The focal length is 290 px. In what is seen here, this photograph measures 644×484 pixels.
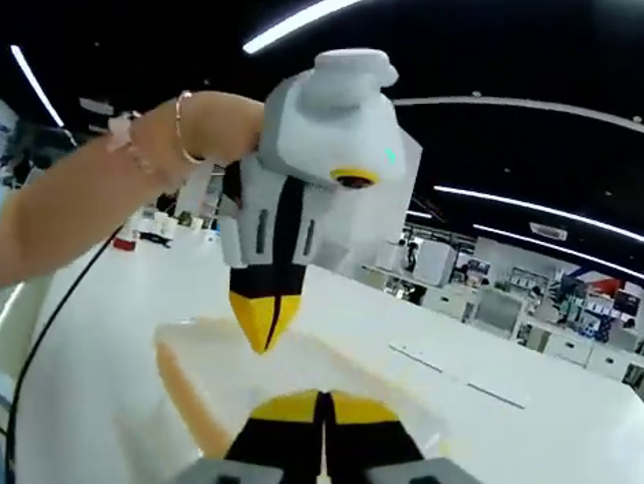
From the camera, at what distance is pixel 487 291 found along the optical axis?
1984 mm

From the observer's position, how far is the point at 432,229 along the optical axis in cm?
521.9

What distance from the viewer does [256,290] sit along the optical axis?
0.558 feet

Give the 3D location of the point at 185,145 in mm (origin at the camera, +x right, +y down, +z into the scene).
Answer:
(-95, -69, 178)

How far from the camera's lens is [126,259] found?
56.6 centimetres

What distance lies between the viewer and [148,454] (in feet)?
0.410

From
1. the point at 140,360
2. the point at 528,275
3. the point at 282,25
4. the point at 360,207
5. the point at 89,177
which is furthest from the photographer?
the point at 528,275

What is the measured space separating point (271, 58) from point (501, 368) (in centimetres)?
345.9

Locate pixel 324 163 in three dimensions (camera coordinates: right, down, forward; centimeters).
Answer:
(0.1, -3.9, 13.9)

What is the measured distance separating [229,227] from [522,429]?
1.375ft

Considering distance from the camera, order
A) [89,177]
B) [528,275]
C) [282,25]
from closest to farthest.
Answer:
[89,177] → [282,25] → [528,275]

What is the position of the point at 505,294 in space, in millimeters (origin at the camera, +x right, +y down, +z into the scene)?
(1409, 378, 1869)

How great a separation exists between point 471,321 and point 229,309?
215.7cm

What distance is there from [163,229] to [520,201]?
15.299ft

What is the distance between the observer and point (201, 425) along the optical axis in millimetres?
108

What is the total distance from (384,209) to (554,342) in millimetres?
2403

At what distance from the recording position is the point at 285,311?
0.191 metres

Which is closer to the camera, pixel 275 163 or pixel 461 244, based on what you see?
pixel 275 163

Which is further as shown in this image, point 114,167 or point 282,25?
point 282,25

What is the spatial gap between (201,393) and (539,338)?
279.3 centimetres

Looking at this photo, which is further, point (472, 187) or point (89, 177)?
point (472, 187)

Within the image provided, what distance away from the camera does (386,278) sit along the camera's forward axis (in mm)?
3278

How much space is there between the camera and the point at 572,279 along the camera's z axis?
3.554m
